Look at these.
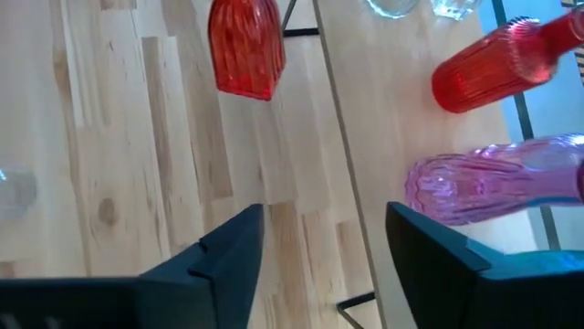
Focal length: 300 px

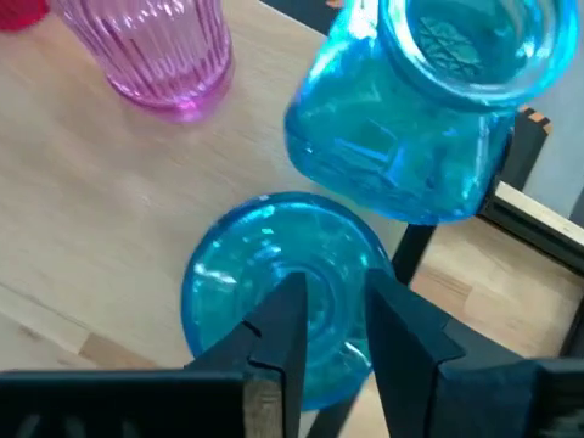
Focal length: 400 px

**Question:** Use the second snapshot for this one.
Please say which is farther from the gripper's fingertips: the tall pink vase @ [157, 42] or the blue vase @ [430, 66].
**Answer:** the tall pink vase

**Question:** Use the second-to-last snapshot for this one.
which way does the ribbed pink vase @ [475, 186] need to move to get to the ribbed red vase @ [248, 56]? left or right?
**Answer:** left

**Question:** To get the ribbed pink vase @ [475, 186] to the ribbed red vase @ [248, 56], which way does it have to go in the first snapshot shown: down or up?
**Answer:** up

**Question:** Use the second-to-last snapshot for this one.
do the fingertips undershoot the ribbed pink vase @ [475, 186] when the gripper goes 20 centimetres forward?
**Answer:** no

